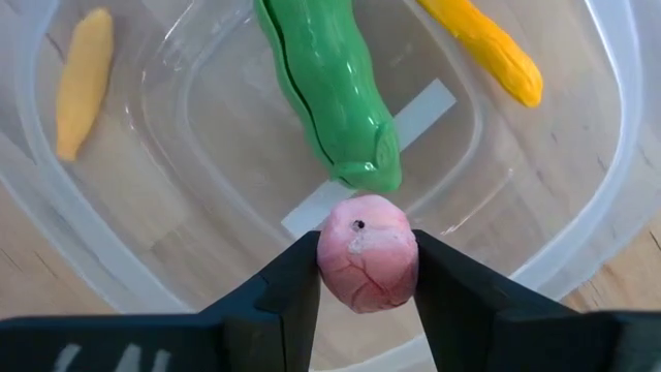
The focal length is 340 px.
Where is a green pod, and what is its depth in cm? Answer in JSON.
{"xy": [322, 58], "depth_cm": 10.3}
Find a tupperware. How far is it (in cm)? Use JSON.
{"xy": [193, 189], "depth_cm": 14.5}
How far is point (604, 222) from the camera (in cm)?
14.9
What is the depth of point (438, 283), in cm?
8.1
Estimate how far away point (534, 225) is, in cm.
14.9
